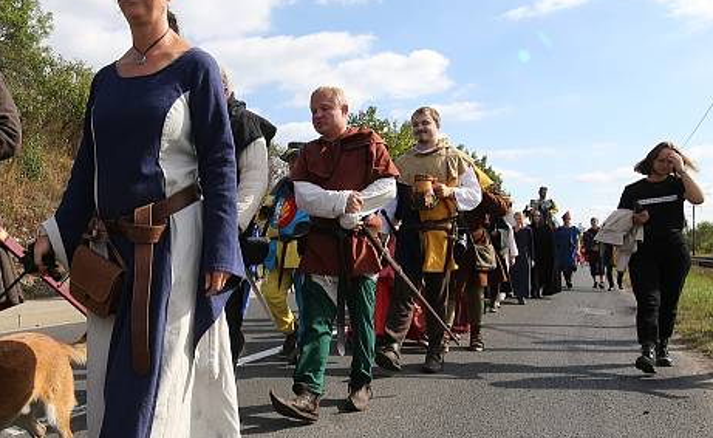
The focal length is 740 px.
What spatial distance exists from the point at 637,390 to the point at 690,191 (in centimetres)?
196

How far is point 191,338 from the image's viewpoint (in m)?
2.61

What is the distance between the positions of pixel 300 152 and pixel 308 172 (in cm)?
19

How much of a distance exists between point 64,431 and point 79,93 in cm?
2472

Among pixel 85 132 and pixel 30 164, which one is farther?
pixel 30 164

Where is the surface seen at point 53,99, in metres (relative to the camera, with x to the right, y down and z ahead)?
(-10.58, -4.18, 25.14)

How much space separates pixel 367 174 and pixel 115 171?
261 centimetres

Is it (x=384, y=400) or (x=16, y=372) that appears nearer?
(x=16, y=372)

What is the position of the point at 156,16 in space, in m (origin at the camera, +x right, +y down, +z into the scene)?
(-0.73, -0.74, 2.70)

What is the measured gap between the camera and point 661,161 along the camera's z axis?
7.10 m

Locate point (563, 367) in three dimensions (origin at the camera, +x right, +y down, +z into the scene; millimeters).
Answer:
(1923, 1401, 7145)

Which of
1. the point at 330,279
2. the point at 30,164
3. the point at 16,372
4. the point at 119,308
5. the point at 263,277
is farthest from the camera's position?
the point at 30,164

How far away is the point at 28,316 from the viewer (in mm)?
10244

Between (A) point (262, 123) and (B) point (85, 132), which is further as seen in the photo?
(A) point (262, 123)

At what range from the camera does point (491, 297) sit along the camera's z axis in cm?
1335

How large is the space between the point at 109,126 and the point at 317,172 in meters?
2.60

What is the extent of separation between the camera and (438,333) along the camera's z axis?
6.82 metres

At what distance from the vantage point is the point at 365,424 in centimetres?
469

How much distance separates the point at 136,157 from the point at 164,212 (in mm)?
225

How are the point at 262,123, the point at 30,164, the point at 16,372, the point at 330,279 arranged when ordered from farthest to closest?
the point at 30,164
the point at 330,279
the point at 262,123
the point at 16,372

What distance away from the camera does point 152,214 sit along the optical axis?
8.34 ft

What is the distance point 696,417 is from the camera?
516 centimetres

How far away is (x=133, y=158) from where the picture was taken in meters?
2.58
